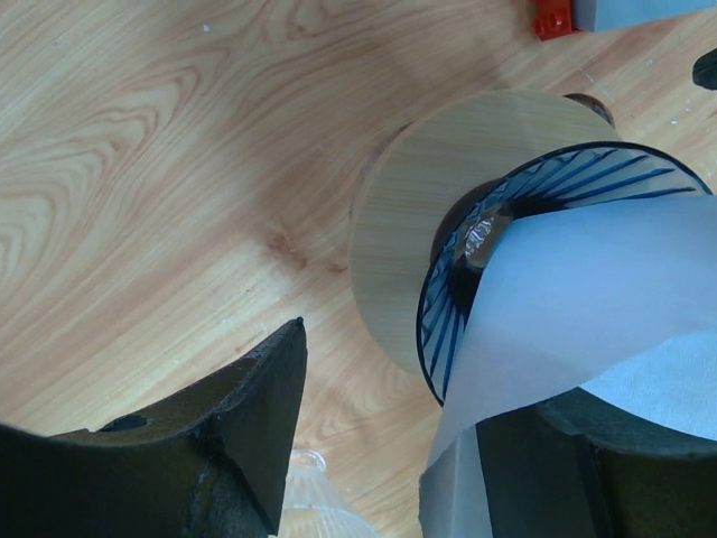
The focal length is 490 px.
Depth check: which is nearer the camera, the white paper coffee filter @ (648, 269) or the round wooden collar @ (418, 224)?
That would be the white paper coffee filter.
Going by depth from the camera, is the surface at (406, 296) the nearer one relative to the surface at (346, 407)? (yes/no)
Yes.
I want to know how far the white paper coffee filter @ (648, 269) is from the round wooden collar @ (418, 224).
About 8.3 centimeters, straight-line.
Let me know the depth of the surface at (66, 406).
Its depth is about 29.5 centimeters.
What's the camera depth reading for the surface at (39, 406)?
I'd say 29.4 centimeters.
